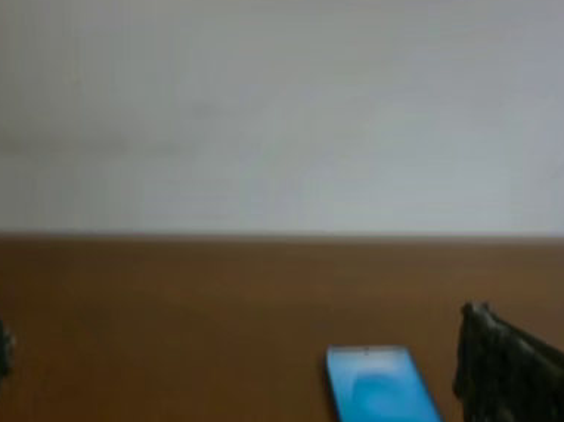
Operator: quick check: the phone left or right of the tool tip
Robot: right
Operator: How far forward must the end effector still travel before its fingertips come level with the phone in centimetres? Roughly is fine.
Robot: 19
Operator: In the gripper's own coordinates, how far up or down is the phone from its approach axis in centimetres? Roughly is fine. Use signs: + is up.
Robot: -26
